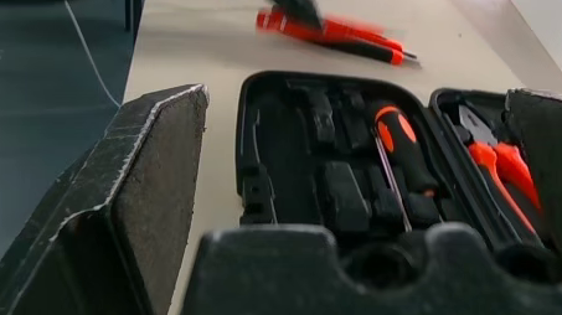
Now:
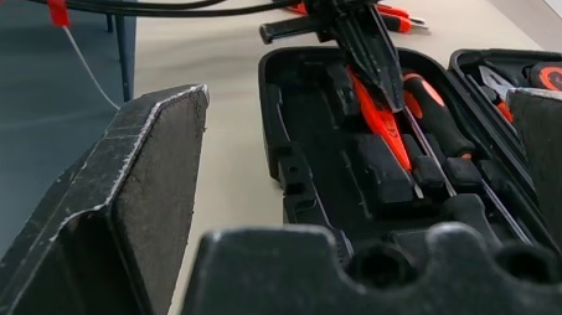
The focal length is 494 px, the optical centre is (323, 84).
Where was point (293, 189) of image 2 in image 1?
[252, 208]
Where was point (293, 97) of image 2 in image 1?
[272, 119]
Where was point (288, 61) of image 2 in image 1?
[272, 84]
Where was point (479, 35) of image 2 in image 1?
[469, 74]
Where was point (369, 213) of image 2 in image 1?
hidden
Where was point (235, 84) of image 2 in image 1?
[219, 101]
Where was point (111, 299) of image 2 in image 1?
on the gripper
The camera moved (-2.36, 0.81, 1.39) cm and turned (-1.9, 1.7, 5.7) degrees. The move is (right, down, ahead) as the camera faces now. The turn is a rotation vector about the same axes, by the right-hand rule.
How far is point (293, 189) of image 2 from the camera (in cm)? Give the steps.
In image 1: (252, 208)
Lens distortion: small
Without the rotation = (252, 208) rotated by (1.9, -1.7, -5.7) degrees = (249, 198)
Shift in x = 249 - 293 = -44 px
Pixels from centre = 249 - 323 = -74 px
Depth = (focal length × move right - pixels from centre × move ahead) / shift = (494 × (-2.36) - (-74) × 1.39) / (-44) = (-1165.84 - (-102.86)) / (-44) = -1062.98 / (-44) = 24.2 cm
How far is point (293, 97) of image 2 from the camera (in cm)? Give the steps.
In image 1: (272, 119)
Lens distortion: small
Without the rotation = (272, 119) rotated by (1.9, -1.7, -5.7) degrees = (260, 108)
Shift in x = 260 - 293 = -33 px
Pixels from centre = 260 - 323 = -63 px
Depth = (focal length × move right - pixels from centre × move ahead) / shift = (494 × (-2.36) - (-63) × 1.39) / (-33) = (-1165.84 - (-87.57)) / (-33) = -1078.27 / (-33) = 32.7 cm
